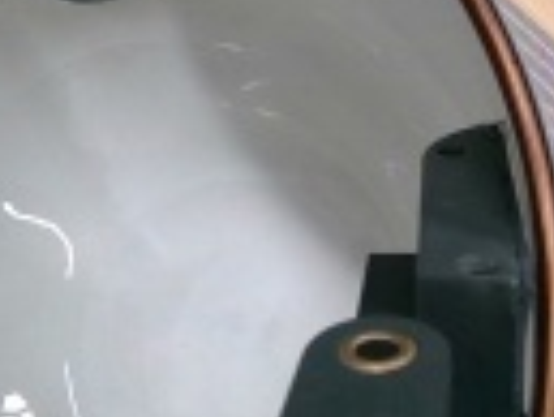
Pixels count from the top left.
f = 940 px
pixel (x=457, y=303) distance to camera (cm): 7
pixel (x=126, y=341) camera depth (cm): 14
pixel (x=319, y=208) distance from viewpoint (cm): 13
